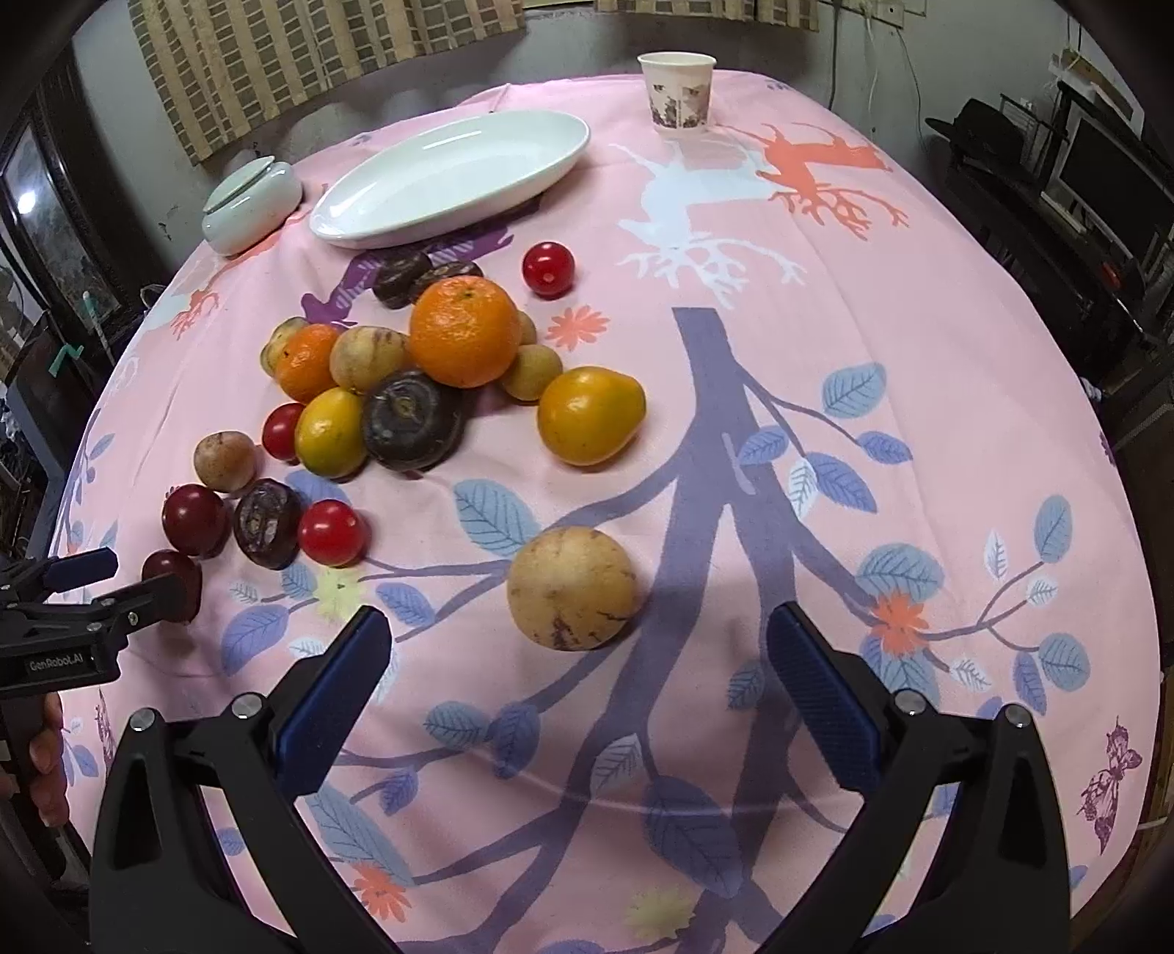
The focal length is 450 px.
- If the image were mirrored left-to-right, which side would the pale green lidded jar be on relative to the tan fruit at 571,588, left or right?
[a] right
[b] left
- a
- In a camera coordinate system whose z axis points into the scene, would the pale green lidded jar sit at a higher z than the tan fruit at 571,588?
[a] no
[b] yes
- b
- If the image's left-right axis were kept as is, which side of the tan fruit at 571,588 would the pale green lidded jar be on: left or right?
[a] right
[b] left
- b
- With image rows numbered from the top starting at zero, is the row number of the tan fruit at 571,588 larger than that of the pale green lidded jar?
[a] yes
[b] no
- a
